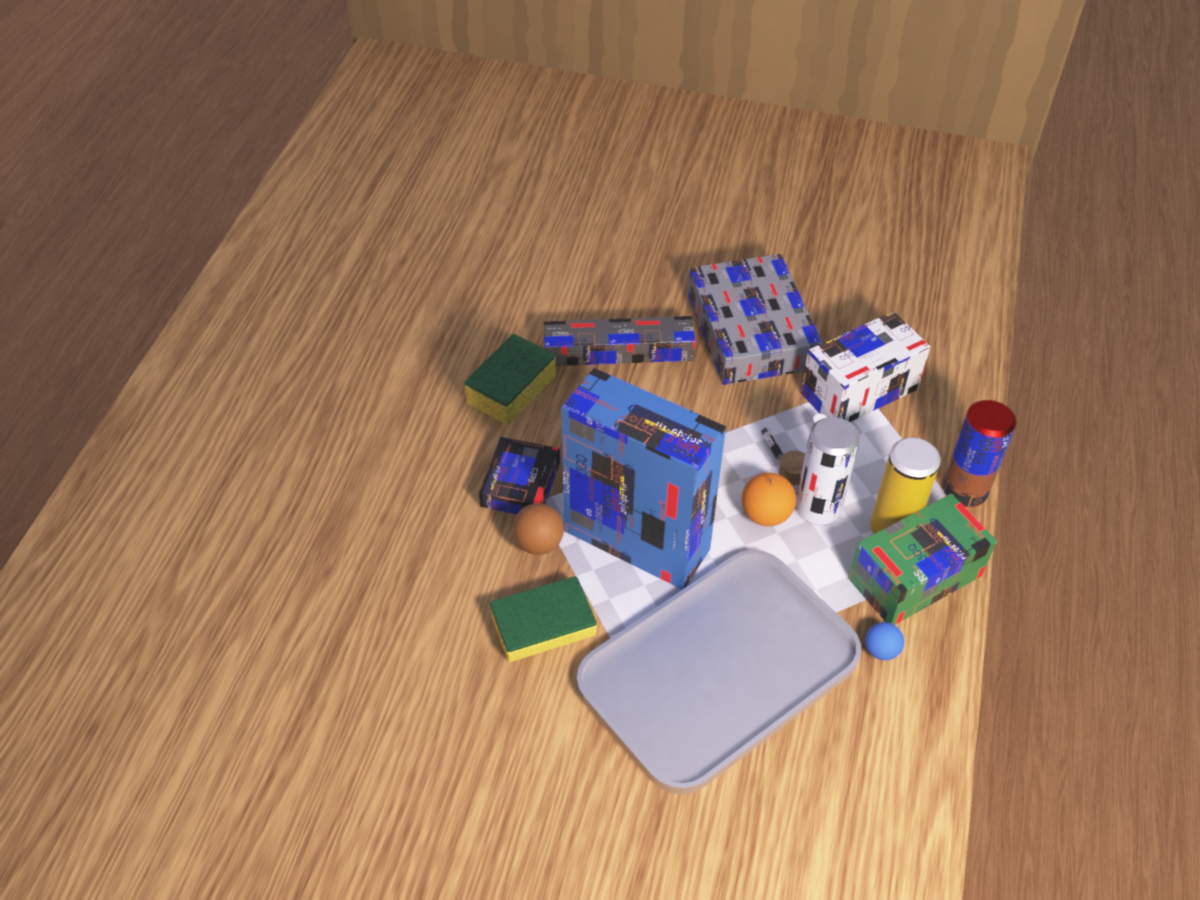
> Along the viewing direction, how far away is the surface at [600, 67]? Answer in a sentence.
Relative to the camera, the surface at [600, 67] sits at a depth of 2.02 m.
> Along the viewing direction, how far away is the battery at [772, 443]? Answer in a sentence.
Relative to the camera, the battery at [772, 443] sits at a depth of 1.55 m.
> Along the viewing direction, how far away is the tray at [717, 670]? Answer in a sentence.
Relative to the camera, the tray at [717, 670] sits at a depth of 1.36 m.
> Along the viewing direction, how far away is the box at [640, 476]? Answer in a sentence.
Relative to the camera, the box at [640, 476] sits at a depth of 1.32 m.
> Along the viewing direction, how far away is the surface at [989, 456]? Answer in a sentence.
Relative to the camera, the surface at [989, 456] sits at a depth of 1.43 m.
> Along the viewing direction, how far away is the surface at [457, 839]? Answer in a sentence.
Relative to the camera, the surface at [457, 839] sits at a depth of 1.25 m.
> How far off is the surface at [894, 16] from whoever took this picture? Answer in a sentence.
The image puts the surface at [894, 16] at a depth of 1.83 m.
